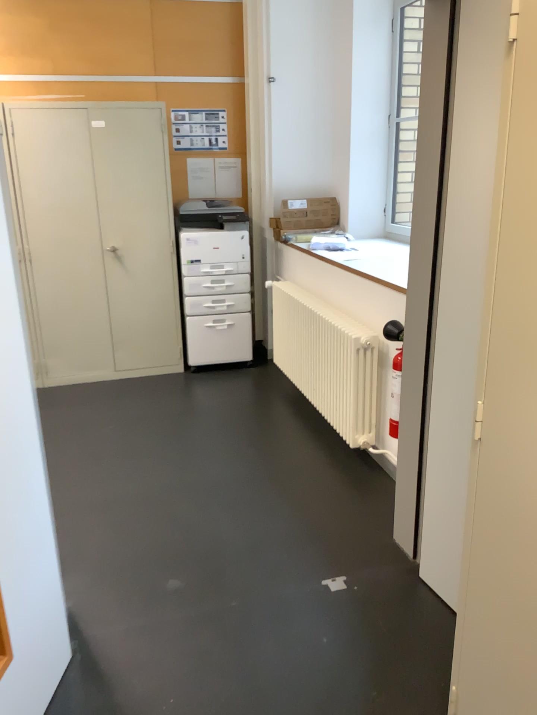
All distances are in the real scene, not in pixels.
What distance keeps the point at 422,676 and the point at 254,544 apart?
851 mm

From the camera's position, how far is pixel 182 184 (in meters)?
4.60

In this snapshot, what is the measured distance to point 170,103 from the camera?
4445 mm

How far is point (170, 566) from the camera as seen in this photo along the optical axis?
233 cm

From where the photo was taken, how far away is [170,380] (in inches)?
173

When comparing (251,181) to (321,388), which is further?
(251,181)

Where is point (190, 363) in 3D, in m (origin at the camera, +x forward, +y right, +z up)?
(4.48, -0.58, -0.10)

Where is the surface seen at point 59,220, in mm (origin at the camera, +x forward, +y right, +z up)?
(4035, -1404, 870)

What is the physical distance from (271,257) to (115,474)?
2209 mm

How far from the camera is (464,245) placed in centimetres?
173

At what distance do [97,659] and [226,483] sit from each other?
1.15 metres

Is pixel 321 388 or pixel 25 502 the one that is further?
pixel 321 388

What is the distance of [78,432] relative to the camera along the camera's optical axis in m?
3.53

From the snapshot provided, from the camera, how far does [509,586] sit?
1263mm

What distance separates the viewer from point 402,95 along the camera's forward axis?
4270 mm

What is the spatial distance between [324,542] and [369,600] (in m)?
0.37

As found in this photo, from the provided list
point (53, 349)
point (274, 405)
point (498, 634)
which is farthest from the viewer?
point (53, 349)

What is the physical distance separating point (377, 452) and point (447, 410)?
1035 millimetres

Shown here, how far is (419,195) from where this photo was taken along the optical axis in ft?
6.46

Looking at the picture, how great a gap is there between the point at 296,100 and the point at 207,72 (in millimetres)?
724

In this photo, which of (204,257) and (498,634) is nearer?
(498,634)

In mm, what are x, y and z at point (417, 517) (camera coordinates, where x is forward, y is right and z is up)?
(2266, 565, -632)

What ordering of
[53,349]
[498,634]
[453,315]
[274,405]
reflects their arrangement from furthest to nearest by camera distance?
[53,349], [274,405], [453,315], [498,634]
